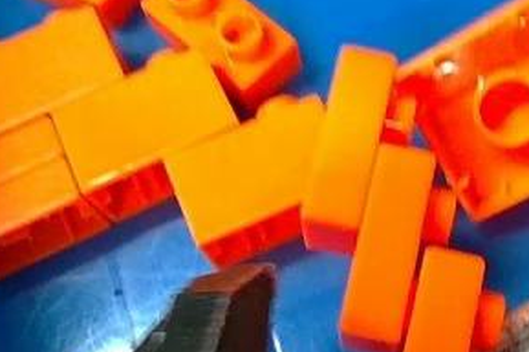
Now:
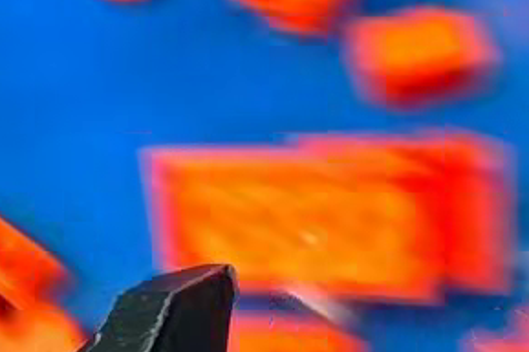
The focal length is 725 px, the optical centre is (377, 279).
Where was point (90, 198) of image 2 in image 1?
out of view
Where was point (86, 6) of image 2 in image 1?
out of view
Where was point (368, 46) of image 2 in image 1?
out of view
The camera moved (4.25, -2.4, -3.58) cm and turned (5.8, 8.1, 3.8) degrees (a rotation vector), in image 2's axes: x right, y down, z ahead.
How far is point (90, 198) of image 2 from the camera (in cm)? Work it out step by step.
Same point in image 1: out of view, so can't triangulate
Depth ≈ 19.6 cm
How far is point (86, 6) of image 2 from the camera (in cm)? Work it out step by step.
Same point in image 1: out of view, so can't triangulate
Depth ≈ 22.1 cm
